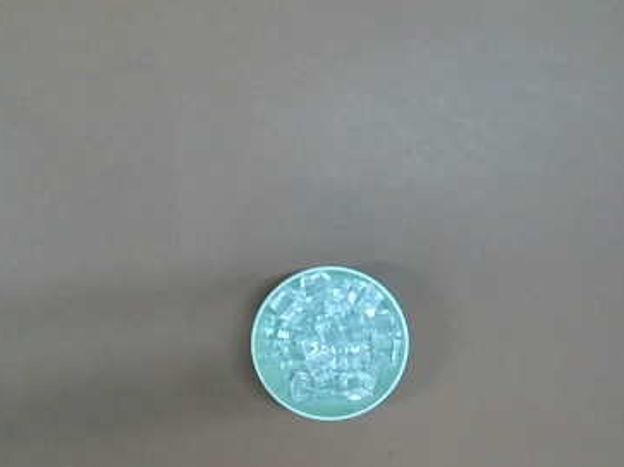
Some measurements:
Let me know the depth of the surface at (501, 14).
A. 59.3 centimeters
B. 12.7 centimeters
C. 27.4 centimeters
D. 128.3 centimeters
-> A
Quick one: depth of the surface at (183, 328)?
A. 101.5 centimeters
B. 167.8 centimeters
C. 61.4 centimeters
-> C
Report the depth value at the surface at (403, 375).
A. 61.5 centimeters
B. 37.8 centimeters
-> A
